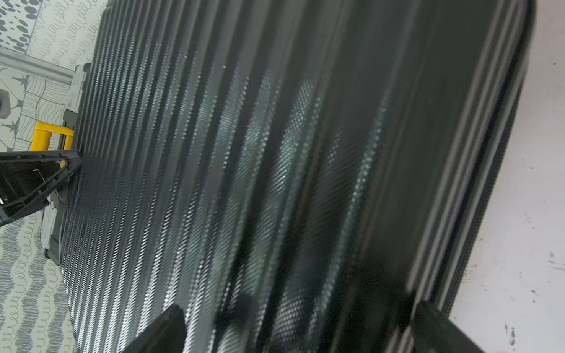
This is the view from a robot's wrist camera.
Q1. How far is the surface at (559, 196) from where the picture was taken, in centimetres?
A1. ~19.0cm

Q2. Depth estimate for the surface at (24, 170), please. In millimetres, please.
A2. ~272mm

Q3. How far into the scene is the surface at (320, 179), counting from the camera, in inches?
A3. ~3.3in

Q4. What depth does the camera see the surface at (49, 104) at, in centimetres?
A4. ~72.2cm

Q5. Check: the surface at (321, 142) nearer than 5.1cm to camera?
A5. No

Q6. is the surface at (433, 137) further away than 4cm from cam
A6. Yes

